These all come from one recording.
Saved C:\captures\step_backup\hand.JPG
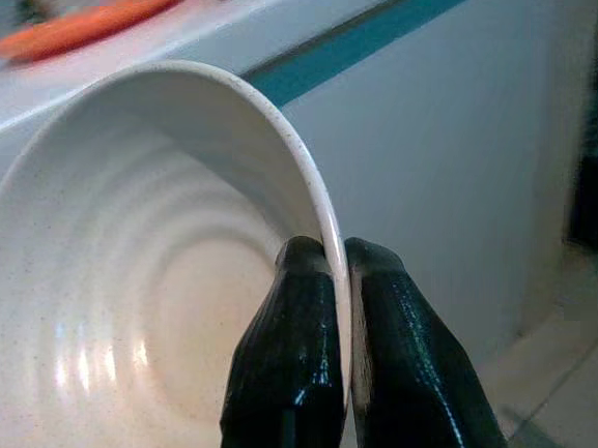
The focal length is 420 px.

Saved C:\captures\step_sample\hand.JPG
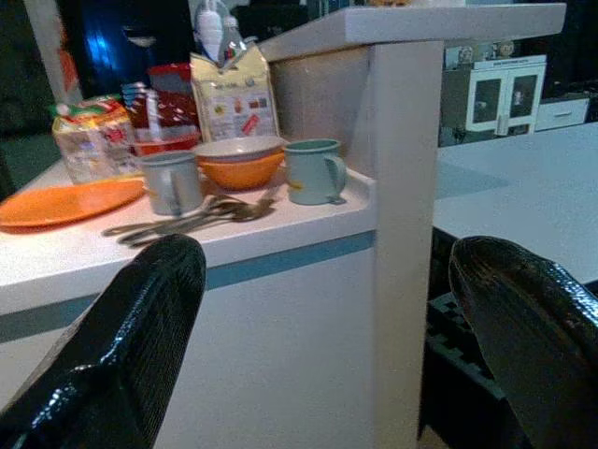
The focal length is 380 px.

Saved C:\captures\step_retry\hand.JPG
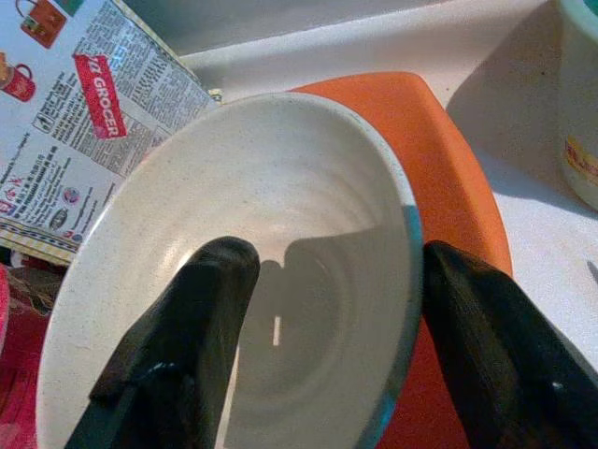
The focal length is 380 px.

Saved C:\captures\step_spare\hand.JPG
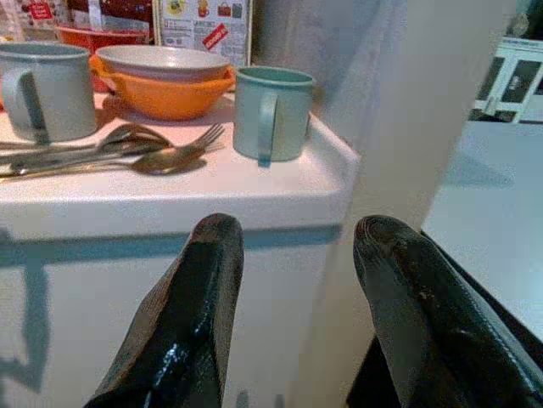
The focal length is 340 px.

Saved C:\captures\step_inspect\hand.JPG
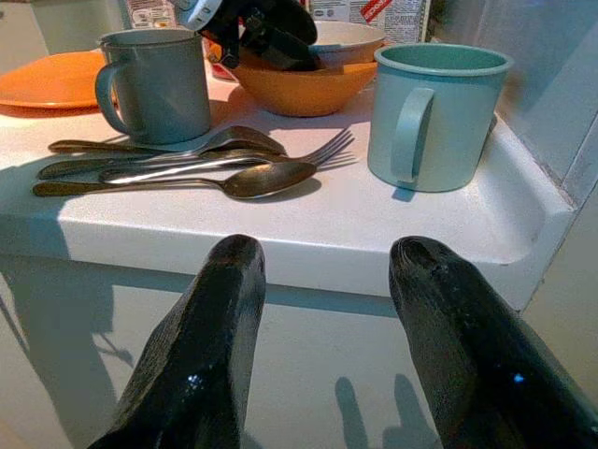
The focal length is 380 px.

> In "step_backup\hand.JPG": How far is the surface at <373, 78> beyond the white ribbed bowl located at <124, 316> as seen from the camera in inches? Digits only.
9.8
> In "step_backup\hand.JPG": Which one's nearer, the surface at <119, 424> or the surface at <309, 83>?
surface at <119, 424>
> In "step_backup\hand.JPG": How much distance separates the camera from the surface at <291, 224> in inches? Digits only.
4.9
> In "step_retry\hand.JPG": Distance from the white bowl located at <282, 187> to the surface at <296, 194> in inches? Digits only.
0.3
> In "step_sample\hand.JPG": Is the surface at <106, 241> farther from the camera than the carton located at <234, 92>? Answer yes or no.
no
